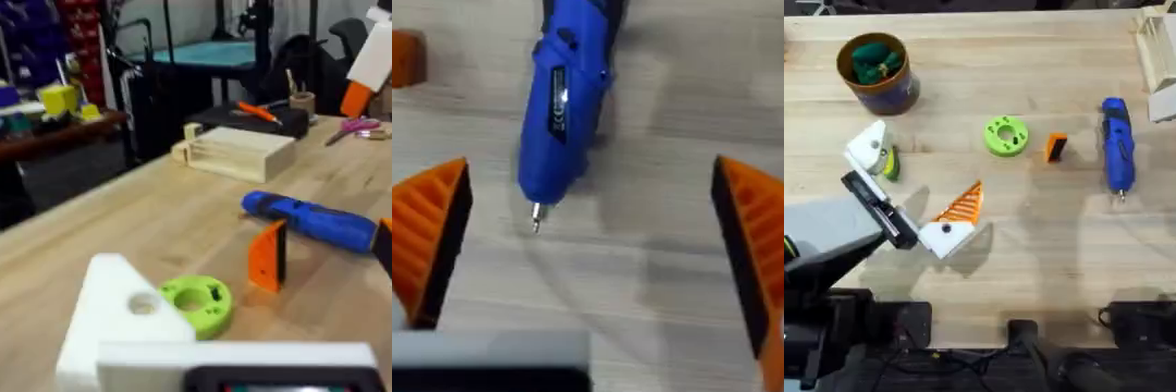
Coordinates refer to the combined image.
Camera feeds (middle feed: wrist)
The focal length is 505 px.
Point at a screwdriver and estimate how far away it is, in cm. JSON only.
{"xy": [568, 55], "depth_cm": 32.9}
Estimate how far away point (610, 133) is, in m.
0.376
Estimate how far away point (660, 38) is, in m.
0.365
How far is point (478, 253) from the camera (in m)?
0.394
